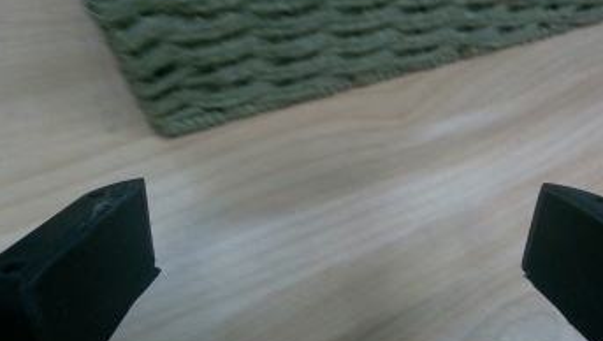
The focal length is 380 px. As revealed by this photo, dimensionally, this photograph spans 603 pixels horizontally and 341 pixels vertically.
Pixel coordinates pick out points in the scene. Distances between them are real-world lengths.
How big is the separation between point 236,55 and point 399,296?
101 mm

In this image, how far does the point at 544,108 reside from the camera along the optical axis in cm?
17.0

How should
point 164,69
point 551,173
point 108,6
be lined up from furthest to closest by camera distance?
point 551,173 → point 164,69 → point 108,6

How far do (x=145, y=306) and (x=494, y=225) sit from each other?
0.128 meters

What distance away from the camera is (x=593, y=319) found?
7.2cm

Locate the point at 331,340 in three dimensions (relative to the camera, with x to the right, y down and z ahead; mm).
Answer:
(10, 55, 121)

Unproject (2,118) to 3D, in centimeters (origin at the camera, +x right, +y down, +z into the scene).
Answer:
(-13.0, -2.2, 16.5)

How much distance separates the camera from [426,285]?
13.0cm

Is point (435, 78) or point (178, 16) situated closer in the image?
point (178, 16)

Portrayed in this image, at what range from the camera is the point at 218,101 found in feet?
0.493

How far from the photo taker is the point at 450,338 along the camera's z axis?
4.76 inches

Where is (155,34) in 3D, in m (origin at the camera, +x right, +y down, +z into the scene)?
(-0.046, -0.043, 0.120)

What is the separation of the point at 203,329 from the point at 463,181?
0.111 m

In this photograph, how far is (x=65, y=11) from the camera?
202 mm

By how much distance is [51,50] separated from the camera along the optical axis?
187 mm

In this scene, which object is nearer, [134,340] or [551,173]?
[134,340]

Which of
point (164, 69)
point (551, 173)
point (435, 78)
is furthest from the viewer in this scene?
point (435, 78)

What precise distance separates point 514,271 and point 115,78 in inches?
7.27

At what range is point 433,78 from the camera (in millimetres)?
179

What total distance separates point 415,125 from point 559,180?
0.061m

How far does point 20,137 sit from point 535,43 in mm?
243

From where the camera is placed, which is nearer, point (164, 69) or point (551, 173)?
point (164, 69)

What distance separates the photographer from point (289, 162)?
155 millimetres
